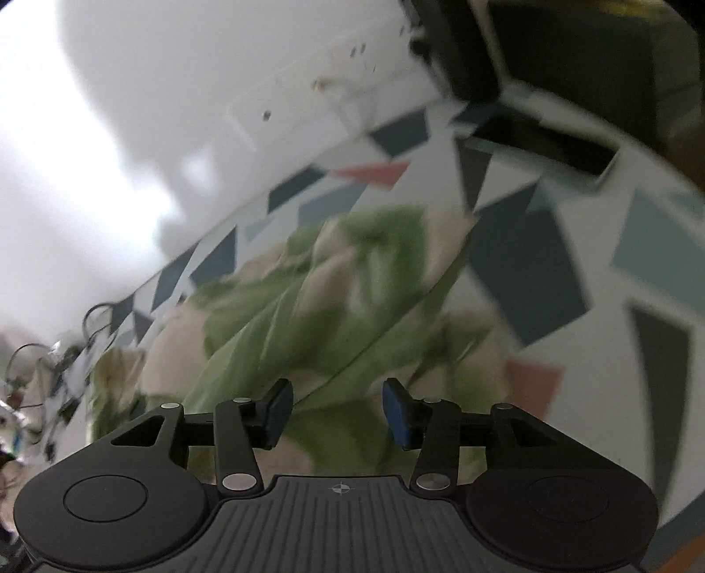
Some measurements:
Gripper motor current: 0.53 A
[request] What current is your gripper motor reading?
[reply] My gripper motor current reads 0.53 A.
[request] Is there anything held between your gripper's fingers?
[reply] No, my fingers are apart and nothing is held between them.
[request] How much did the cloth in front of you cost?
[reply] I can't tell what the cloth cost from a photo.
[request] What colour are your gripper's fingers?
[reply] My gripper's fingers are black.
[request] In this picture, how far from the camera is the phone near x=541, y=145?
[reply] Approx. 272mm.
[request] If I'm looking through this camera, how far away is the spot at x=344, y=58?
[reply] Approx. 400mm.
